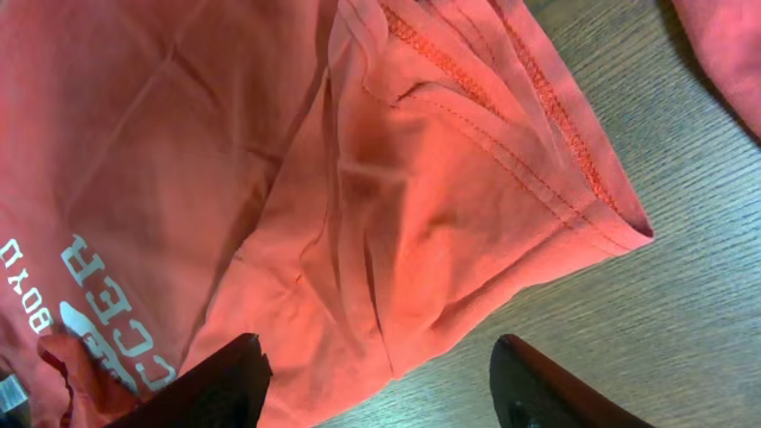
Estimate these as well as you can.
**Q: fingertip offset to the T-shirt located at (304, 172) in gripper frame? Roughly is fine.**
0.04 metres left, then 0.01 metres up, then 0.12 metres forward

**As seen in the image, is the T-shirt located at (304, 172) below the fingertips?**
no

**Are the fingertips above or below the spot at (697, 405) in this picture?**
above

